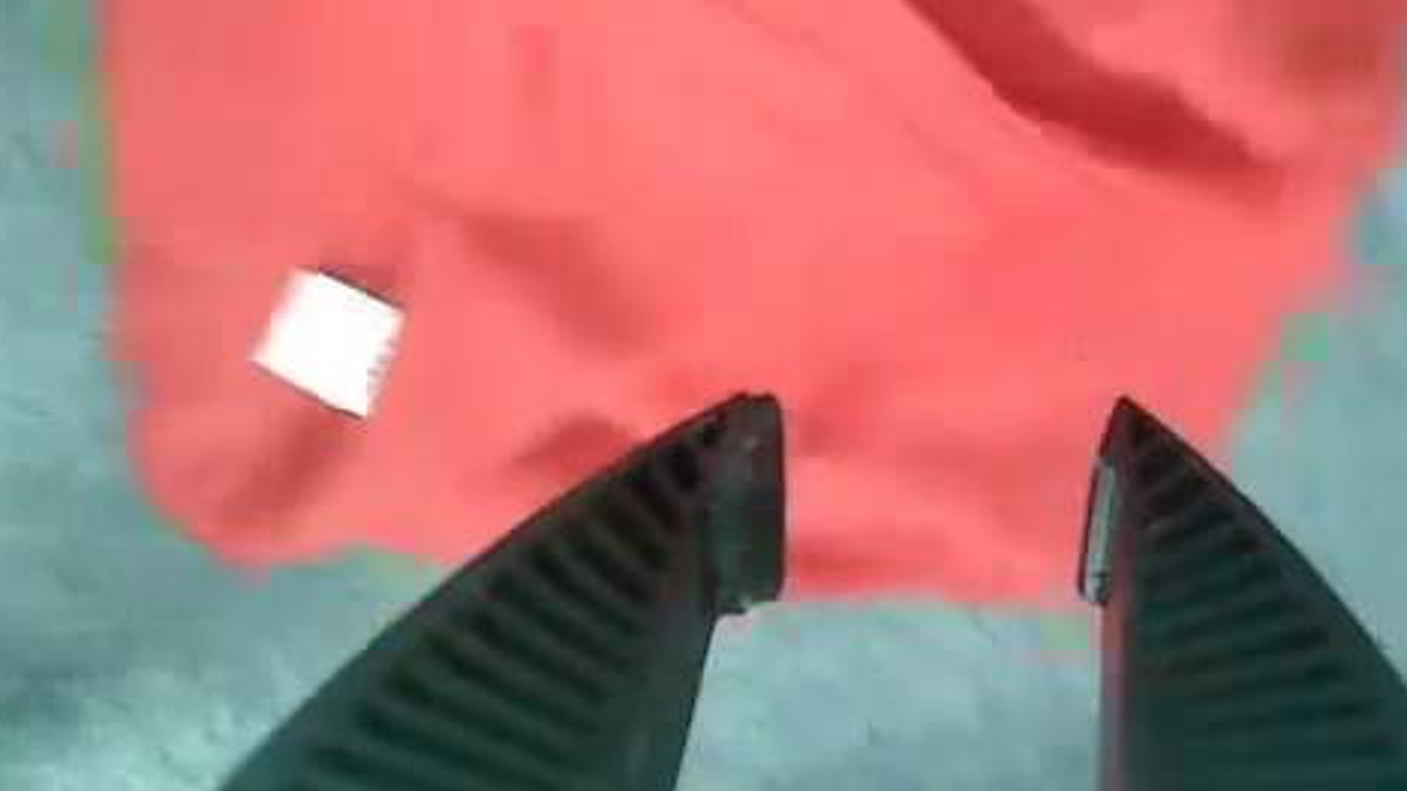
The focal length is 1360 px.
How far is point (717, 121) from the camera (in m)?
0.208
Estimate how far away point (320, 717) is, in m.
0.087
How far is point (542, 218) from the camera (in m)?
0.215
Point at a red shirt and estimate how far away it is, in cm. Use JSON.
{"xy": [701, 70], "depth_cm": 20.4}
